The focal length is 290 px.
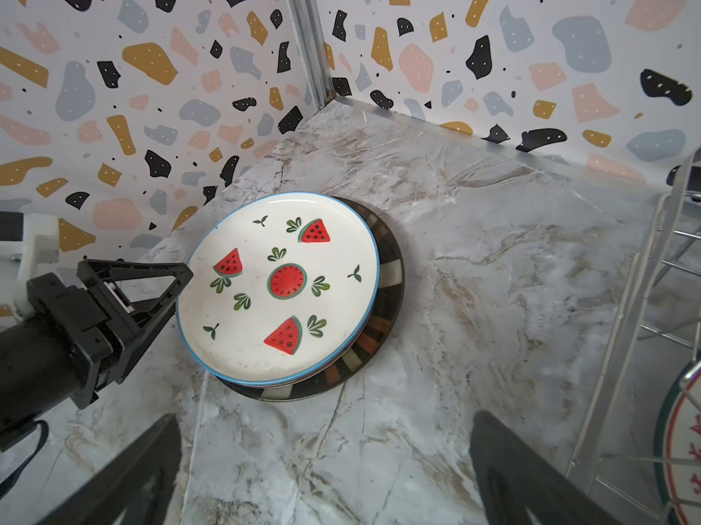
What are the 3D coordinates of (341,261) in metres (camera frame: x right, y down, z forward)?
(-0.011, -0.001, 0.301)

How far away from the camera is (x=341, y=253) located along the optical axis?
30.6 centimetres

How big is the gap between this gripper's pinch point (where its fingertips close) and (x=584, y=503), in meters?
0.063

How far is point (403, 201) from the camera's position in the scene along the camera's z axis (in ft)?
1.215

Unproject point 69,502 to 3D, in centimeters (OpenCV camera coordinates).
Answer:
(-6.0, 4.8, 5.7)

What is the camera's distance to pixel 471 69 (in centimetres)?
38.3

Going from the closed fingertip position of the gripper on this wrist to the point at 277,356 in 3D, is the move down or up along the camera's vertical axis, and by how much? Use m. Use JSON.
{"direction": "down", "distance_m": 0.026}

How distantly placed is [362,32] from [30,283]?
488mm

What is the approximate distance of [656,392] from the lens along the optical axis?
0.753ft

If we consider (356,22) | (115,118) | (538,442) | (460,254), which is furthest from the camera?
(356,22)

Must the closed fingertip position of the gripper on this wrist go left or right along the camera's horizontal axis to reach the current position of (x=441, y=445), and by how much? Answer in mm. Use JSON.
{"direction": "right", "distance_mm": 75}

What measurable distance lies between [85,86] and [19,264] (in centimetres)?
26.7

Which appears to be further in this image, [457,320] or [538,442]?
[457,320]

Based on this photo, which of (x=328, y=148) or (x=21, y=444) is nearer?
(x=21, y=444)

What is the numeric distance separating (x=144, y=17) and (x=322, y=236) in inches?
13.63

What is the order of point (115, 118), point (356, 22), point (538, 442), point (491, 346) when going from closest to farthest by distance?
point (538, 442) < point (491, 346) < point (115, 118) < point (356, 22)

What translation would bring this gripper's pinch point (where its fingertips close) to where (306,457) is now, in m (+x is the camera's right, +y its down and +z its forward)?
(-0.029, 0.098, 0.142)

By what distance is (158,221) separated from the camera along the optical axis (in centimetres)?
46.3

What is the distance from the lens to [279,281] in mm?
297

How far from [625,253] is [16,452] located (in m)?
0.622

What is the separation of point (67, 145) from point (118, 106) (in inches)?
3.05

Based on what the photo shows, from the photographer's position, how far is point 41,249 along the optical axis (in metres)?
0.200

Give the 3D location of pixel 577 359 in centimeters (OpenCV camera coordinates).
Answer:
(17.7, 7.2, 24.8)

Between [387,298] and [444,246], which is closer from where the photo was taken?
[387,298]

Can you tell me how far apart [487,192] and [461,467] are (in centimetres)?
26.5

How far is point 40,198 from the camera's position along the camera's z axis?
1.137 feet

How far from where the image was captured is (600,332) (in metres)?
0.256
